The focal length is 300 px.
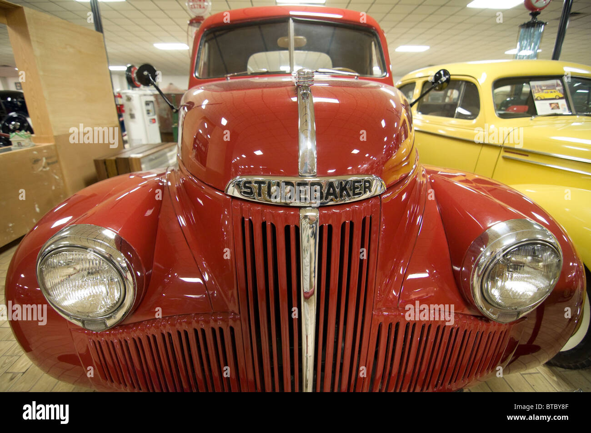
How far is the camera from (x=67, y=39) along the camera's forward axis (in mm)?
3475

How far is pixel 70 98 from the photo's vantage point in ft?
11.6

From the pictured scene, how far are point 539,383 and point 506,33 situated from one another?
12.4m

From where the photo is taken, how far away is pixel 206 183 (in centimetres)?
106

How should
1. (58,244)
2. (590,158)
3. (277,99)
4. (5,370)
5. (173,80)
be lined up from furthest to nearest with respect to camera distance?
(173,80) → (590,158) → (5,370) → (277,99) → (58,244)

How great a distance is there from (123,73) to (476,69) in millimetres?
21088

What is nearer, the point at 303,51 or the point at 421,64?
the point at 303,51

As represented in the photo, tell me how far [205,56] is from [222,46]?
0.43 feet

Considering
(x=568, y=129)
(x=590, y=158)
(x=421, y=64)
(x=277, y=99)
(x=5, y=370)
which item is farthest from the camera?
(x=421, y=64)

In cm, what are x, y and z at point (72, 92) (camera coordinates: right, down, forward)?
(-265, -147, 356)

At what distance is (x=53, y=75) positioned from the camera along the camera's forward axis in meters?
3.29

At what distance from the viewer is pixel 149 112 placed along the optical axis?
25.9 ft

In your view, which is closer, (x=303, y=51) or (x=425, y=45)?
(x=303, y=51)

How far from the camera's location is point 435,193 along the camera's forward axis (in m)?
1.29

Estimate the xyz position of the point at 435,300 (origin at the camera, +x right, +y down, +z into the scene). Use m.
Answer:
(0.48, 0.29, 1.03)

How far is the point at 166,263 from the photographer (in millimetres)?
1040

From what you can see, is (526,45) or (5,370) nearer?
(5,370)

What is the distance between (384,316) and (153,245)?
83 centimetres

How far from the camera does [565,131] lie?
2275mm

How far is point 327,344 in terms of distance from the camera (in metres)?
1.01

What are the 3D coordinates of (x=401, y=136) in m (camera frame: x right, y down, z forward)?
(0.40, -0.30, 1.13)

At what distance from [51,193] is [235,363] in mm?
3665
